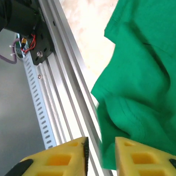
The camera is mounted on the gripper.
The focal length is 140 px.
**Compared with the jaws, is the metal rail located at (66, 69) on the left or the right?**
left

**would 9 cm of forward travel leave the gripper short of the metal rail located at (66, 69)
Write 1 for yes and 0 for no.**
1

